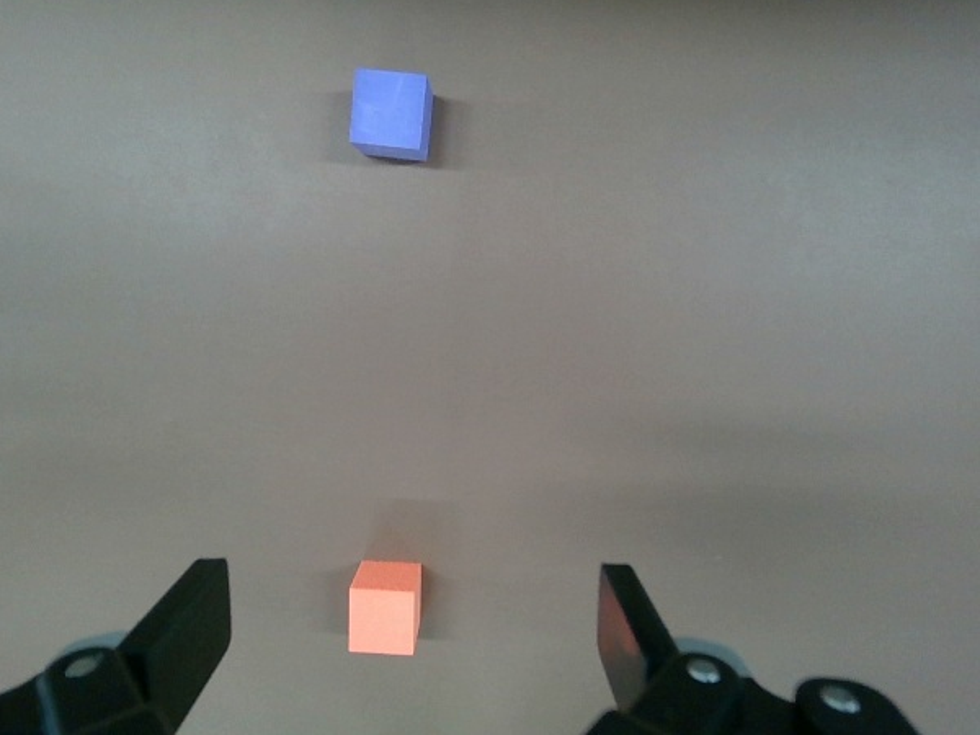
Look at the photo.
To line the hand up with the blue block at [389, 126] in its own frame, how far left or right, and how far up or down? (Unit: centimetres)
left by 4.5 centimetres and up by 19.8 centimetres

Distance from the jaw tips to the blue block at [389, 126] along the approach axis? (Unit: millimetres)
approximately 385 millimetres

